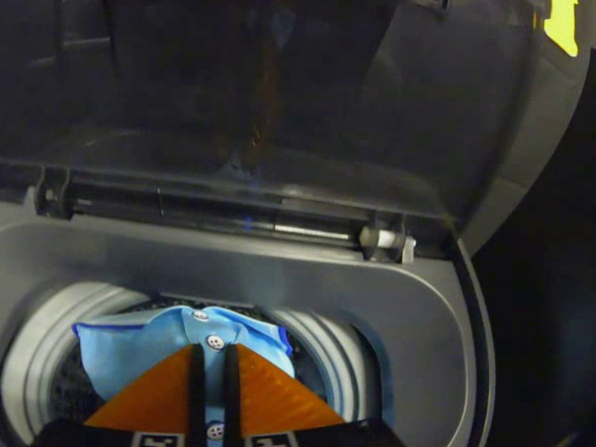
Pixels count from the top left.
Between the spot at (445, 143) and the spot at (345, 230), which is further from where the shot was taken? spot at (345, 230)
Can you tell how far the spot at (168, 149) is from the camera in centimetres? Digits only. 16.7
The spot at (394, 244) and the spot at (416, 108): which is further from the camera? spot at (394, 244)
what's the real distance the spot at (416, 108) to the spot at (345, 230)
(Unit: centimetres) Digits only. 10.1
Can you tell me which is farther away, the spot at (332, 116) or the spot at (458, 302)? spot at (458, 302)
